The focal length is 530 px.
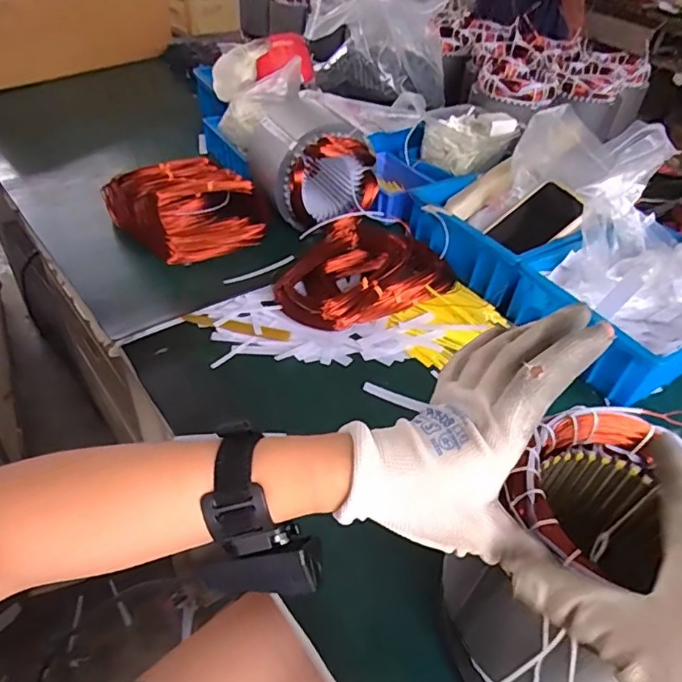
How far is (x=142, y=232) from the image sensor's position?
2.420 ft

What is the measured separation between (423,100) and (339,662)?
827 millimetres

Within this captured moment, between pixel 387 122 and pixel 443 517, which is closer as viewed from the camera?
pixel 443 517

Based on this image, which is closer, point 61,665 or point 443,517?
point 443,517

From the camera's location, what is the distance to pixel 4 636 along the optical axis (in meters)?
1.056

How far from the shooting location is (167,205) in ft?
2.484

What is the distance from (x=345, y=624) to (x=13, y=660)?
0.986 meters

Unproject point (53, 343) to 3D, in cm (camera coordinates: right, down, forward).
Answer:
(-86.8, 0.9, 160.2)

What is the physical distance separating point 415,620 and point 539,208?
1.877 feet

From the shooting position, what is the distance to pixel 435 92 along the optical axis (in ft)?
3.134

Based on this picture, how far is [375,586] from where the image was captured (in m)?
0.422

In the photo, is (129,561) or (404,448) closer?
(404,448)

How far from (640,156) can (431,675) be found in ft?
2.051

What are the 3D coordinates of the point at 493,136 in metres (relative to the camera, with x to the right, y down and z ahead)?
(0.254, -0.339, 0.902)

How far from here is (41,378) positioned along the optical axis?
1631mm

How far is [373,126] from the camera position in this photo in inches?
34.07

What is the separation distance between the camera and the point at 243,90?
89.8cm

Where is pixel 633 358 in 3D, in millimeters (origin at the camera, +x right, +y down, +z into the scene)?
(306, 19, 563)

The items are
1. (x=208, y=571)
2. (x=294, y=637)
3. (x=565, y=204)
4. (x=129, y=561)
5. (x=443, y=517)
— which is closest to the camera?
(x=443, y=517)

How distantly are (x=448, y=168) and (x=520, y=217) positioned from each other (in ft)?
0.601

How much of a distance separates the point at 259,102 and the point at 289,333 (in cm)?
47.9

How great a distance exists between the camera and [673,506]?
0.237 meters

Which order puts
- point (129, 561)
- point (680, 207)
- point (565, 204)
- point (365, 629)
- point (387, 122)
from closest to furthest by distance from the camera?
point (129, 561), point (365, 629), point (565, 204), point (387, 122), point (680, 207)
